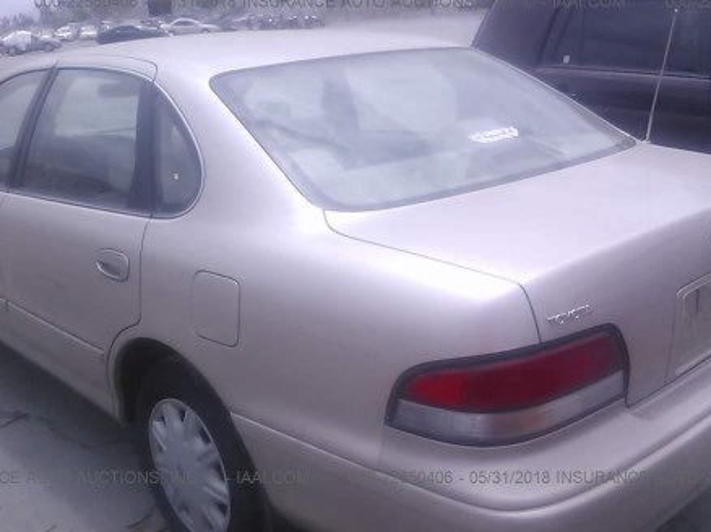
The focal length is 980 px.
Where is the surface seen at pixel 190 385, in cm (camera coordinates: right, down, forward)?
(-49, 36, 290)

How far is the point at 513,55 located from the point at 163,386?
3.90 m

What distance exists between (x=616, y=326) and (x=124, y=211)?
1628 millimetres

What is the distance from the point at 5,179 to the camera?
12.9ft

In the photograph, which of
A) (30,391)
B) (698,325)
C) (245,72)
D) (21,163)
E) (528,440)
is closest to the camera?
(528,440)

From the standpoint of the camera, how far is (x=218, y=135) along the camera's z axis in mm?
2861

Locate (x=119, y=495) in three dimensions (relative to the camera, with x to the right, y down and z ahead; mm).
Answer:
(-876, 852, 3607)

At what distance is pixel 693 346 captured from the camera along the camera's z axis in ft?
8.58

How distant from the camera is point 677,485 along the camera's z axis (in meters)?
2.44

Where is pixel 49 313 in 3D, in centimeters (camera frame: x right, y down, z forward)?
(-112, 18, 357)

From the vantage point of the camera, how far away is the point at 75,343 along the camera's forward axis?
343 cm

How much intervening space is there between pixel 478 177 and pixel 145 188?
1.04m

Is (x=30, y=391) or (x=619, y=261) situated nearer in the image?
(x=619, y=261)

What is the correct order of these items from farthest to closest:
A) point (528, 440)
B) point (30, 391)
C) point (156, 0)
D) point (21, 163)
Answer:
point (156, 0), point (30, 391), point (21, 163), point (528, 440)

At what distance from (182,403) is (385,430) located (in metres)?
0.92

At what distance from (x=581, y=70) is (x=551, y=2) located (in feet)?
1.58

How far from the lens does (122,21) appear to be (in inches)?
1262

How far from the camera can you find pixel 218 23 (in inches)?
912

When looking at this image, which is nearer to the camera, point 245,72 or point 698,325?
point 698,325

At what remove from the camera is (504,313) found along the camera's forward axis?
7.00 feet

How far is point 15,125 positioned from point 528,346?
2738 mm

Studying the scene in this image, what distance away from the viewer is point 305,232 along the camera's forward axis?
253 cm

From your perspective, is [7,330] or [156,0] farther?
[156,0]
